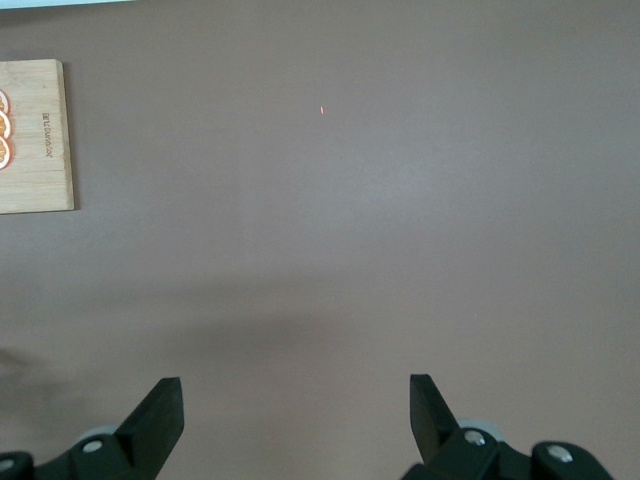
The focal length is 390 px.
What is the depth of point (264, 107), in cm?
61.4
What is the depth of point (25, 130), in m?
0.61
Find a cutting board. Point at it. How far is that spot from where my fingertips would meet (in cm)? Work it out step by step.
Where the fingertips would meet: pixel (297, 382), depth ≈ 16.4 cm
Cutting board: pixel (36, 184), depth ≈ 62.1 cm
Ahead = object depth - fingertip depth = 62.1 - 16.4 = 45.7 cm
Right of the fingertips ≈ -45.3 cm
Down from the fingertips ≈ -15.2 cm
Total distance = √(ahead² + right² + down²) = √(45.7² + (-45.3)² + (-15.2)²) = 66.1 cm
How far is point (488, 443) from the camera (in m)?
0.10
